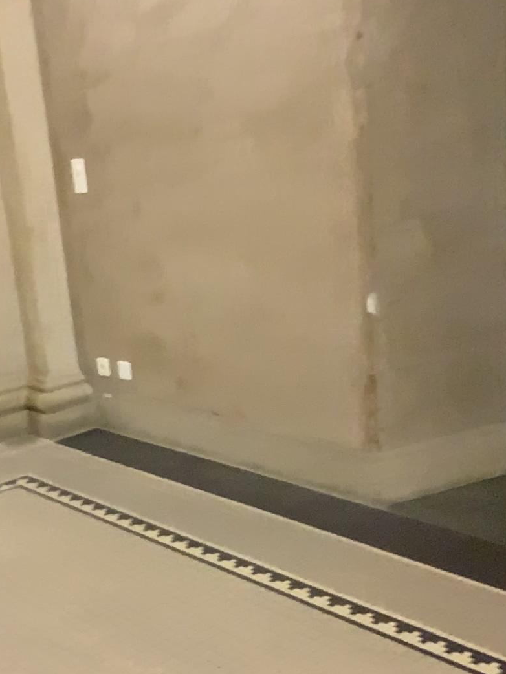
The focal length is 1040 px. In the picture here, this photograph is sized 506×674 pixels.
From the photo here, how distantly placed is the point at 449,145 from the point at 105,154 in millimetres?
1498

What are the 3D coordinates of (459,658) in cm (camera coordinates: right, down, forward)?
(52, 81, 260)

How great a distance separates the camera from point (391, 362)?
3599mm

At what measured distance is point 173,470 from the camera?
4106 mm

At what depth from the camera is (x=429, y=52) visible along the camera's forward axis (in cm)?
345

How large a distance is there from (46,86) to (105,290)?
3.02 ft

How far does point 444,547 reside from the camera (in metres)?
3.25

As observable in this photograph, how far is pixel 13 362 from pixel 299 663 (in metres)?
2.59

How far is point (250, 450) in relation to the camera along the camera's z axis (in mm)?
4050

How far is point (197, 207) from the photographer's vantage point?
397cm

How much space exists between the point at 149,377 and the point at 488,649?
2.19 m

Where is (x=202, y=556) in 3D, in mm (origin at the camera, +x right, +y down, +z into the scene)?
(-163, 710, 3309)

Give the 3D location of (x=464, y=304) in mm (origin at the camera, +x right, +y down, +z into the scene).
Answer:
(735, -110, 3695)

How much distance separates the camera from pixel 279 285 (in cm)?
374

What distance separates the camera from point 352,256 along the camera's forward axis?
11.4ft

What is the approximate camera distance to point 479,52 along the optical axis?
353 cm
